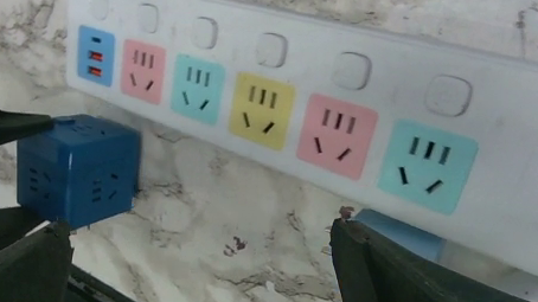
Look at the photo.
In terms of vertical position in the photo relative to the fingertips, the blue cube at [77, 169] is further up.
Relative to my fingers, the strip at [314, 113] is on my right.
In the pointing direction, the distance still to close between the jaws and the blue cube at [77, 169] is 4.2 inches.
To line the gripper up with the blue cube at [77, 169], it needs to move 3.3 inches to the left.
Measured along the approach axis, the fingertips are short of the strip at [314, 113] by 3.2 inches.
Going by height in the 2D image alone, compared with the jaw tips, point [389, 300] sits lower.
